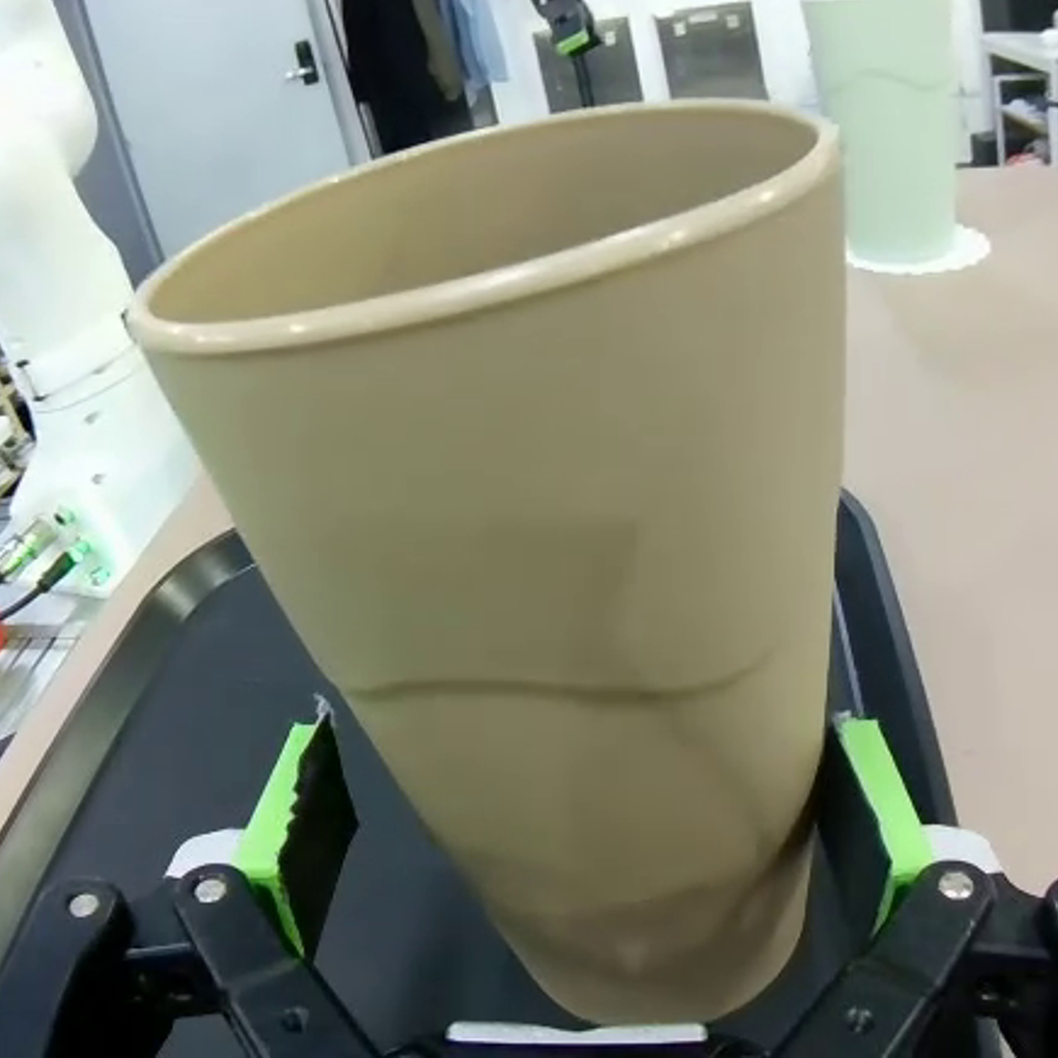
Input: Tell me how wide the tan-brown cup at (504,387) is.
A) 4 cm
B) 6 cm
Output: B
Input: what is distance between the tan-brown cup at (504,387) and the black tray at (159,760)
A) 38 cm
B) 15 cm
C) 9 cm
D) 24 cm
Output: D
